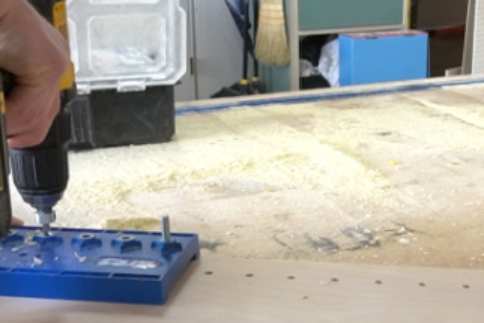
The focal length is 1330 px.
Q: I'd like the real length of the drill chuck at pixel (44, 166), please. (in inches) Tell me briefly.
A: Tip to tip, the drill chuck at pixel (44, 166) measures about 2.8 inches.
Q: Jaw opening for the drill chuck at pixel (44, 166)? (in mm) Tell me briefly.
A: The span of the drill chuck at pixel (44, 166) from edge to edge is 42 millimeters.
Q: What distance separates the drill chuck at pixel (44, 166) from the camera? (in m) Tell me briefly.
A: Along the camera's viewing axis, the drill chuck at pixel (44, 166) is 0.913 meters out.
